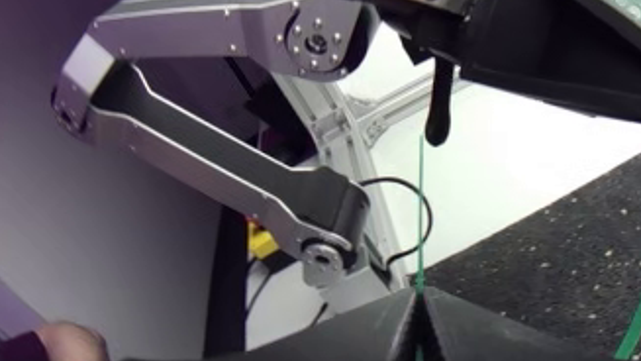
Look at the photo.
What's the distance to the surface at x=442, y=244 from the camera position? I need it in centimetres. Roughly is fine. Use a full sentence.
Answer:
The surface at x=442, y=244 has a depth from the camera of 49 centimetres.
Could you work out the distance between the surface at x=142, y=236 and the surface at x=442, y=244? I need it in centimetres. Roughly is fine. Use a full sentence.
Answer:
The vector from the surface at x=142, y=236 to the surface at x=442, y=244 has a length of 165 centimetres.
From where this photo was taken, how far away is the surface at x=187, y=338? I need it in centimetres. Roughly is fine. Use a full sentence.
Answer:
From where the picture was taken, the surface at x=187, y=338 is about 176 centimetres away.
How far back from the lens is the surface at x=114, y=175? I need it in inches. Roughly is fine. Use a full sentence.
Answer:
Looking through the camera, the surface at x=114, y=175 is about 73 inches away.
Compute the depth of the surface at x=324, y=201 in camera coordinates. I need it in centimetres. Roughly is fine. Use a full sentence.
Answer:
The surface at x=324, y=201 lies at roughly 37 centimetres from the camera.
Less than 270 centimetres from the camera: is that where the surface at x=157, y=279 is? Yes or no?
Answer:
Yes.
